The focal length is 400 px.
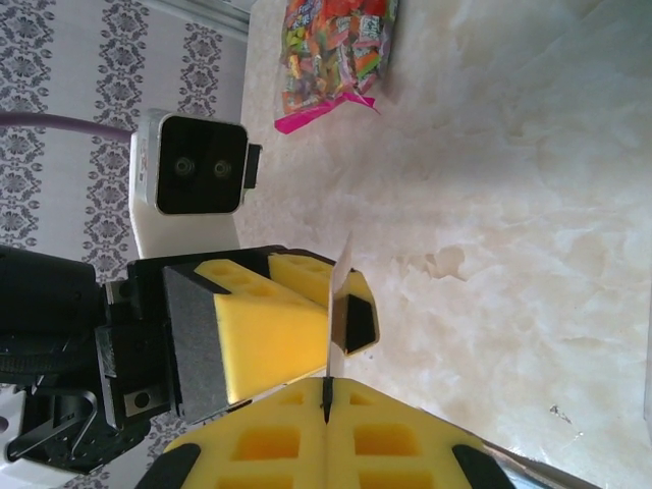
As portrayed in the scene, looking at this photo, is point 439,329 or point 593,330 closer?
point 593,330

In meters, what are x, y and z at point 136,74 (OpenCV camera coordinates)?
(-0.335, -0.307, 0.700)

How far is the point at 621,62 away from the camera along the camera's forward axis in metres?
0.226

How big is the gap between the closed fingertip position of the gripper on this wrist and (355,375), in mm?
334

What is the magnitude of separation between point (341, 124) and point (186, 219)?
1.023ft

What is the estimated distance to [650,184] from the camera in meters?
0.211

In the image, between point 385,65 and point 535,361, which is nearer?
point 535,361

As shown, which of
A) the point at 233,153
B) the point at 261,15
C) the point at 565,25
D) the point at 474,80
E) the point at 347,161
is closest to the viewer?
the point at 233,153

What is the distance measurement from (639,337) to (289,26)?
0.455 metres

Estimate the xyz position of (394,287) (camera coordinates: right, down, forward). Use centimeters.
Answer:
(6.3, 3.6, 37.1)

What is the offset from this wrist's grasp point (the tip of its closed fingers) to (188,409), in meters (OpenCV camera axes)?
(-0.051, 0.023, 0.053)

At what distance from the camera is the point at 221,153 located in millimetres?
182

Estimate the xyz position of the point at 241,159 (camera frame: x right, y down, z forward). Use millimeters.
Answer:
(-40, -43, 191)

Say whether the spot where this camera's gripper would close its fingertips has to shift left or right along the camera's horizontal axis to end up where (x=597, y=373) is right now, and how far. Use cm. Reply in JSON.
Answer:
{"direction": "right", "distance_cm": 15.4}

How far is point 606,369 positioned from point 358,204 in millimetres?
264

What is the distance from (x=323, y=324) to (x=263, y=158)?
0.558m

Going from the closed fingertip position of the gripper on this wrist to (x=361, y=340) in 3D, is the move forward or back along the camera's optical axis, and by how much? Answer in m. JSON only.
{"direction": "forward", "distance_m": 0.048}

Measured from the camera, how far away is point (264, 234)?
62.4cm

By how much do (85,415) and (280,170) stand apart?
1.375 ft

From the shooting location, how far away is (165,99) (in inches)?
28.72

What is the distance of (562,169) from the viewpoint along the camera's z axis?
25.0 cm

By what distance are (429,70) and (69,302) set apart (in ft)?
1.063

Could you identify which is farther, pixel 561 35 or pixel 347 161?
pixel 347 161

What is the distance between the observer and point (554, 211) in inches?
9.95

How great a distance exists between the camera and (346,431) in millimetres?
69

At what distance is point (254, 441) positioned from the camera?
7.2 centimetres

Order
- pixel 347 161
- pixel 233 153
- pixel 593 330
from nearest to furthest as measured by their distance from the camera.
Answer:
pixel 233 153
pixel 593 330
pixel 347 161
